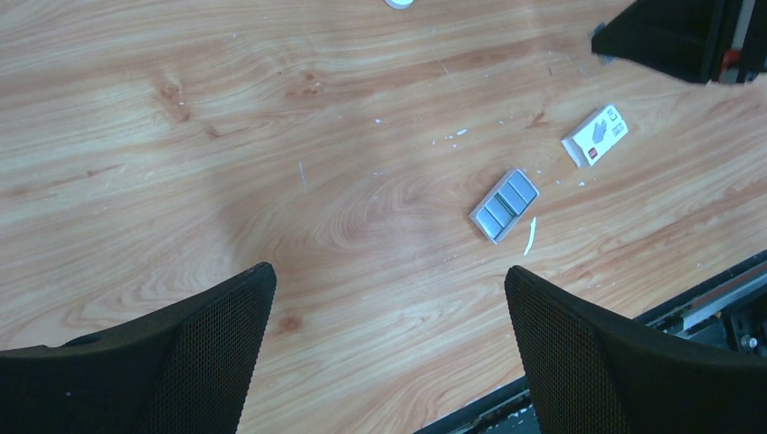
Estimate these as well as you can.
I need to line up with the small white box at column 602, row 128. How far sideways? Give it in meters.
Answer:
0.182 meters to the right, approximately.
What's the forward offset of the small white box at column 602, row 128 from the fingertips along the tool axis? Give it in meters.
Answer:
Looks like 0.200 meters.
